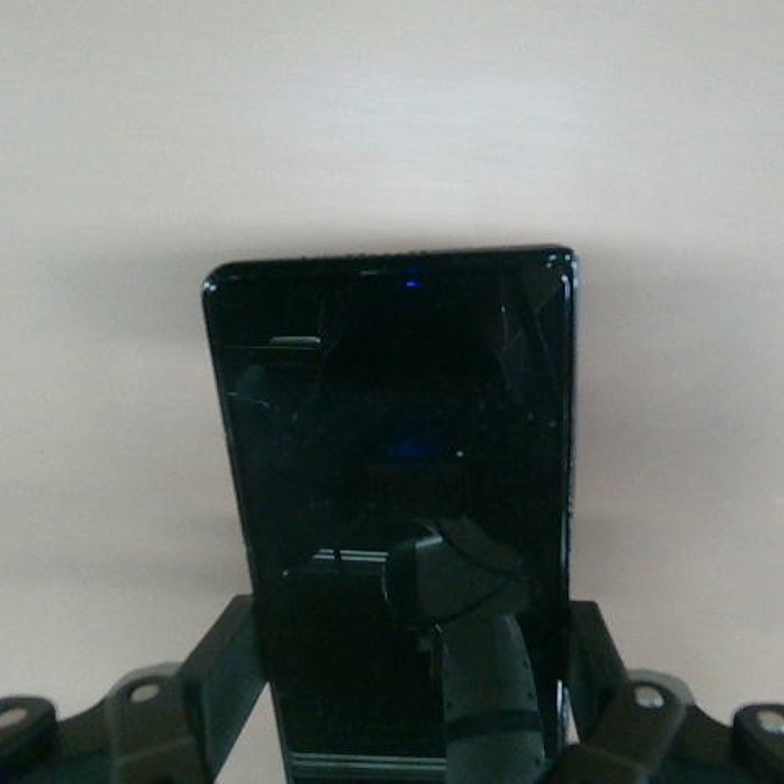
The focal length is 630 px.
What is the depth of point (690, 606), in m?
0.207
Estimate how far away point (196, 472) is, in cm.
19.3
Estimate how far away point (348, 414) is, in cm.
12.9
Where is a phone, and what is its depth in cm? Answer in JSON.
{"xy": [399, 387], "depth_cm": 12.7}
